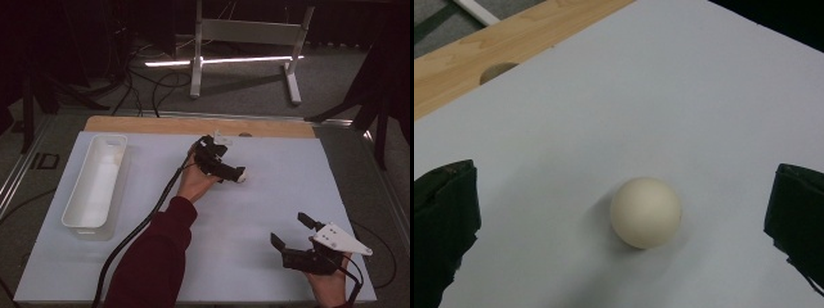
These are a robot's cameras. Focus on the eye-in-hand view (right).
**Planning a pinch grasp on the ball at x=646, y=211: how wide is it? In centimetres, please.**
3.9

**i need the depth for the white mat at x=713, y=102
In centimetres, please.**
25.4

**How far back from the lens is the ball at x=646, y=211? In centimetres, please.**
15.2

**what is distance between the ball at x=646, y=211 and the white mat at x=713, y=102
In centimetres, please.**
14.9

